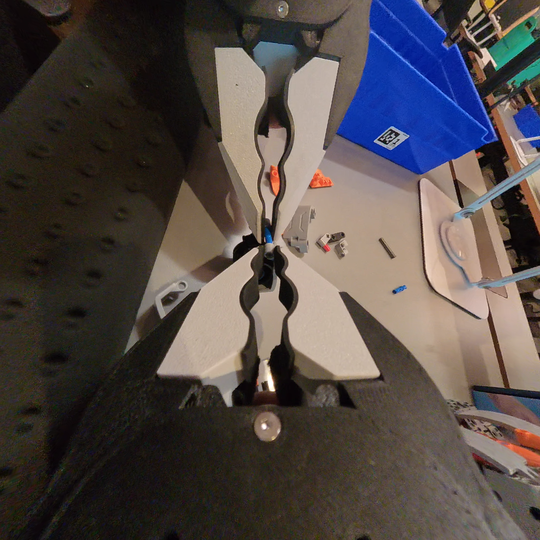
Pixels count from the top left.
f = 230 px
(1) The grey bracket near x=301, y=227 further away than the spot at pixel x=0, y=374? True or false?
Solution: True
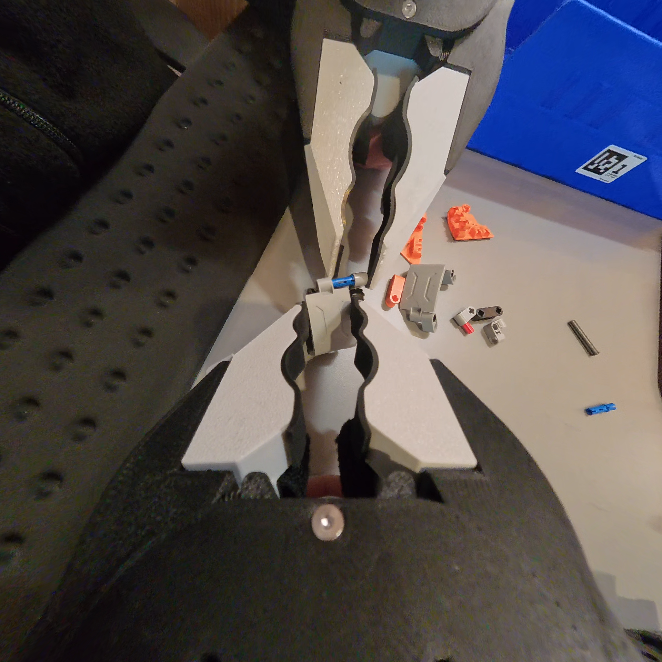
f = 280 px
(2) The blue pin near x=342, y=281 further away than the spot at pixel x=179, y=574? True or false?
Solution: True
